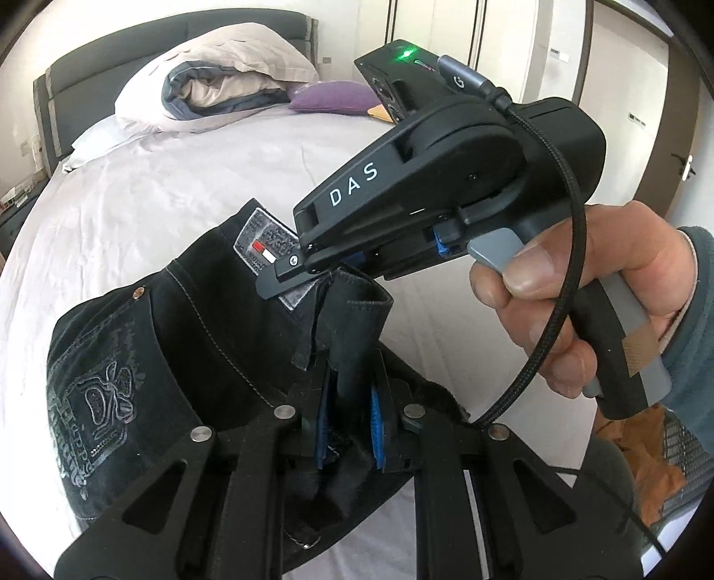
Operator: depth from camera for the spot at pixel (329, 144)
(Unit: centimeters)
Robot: 56.9
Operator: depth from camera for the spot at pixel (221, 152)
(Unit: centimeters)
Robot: 56.8
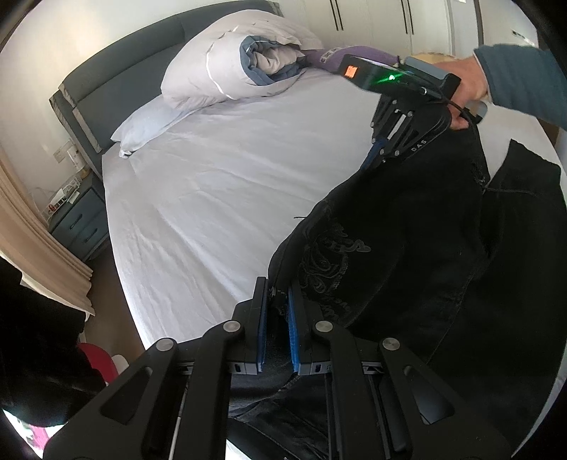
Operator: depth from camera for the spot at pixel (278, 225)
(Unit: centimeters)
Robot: 36.8
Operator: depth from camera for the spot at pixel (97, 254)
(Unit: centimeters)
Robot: 117.5
